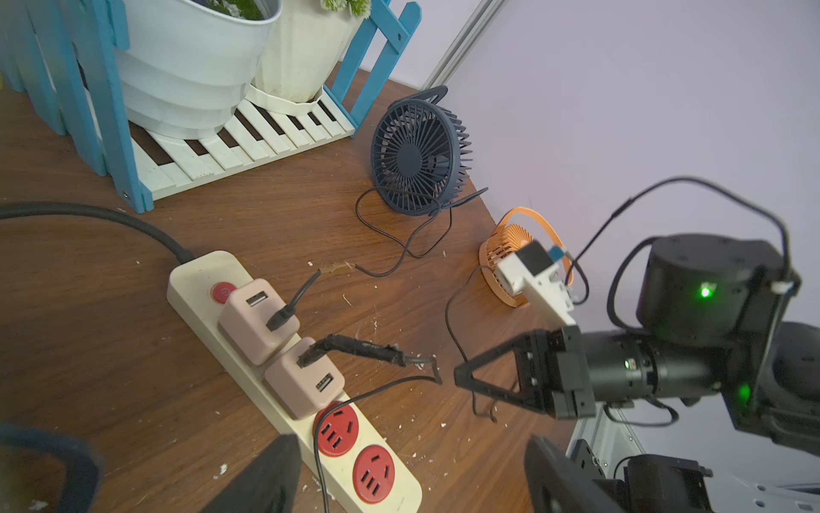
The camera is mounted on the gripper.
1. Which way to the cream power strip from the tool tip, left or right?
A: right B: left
B
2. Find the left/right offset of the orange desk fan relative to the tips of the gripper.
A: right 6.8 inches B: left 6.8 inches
A
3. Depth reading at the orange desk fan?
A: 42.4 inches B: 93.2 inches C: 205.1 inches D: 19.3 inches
D
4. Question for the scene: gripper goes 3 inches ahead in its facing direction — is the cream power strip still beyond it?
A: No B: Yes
B
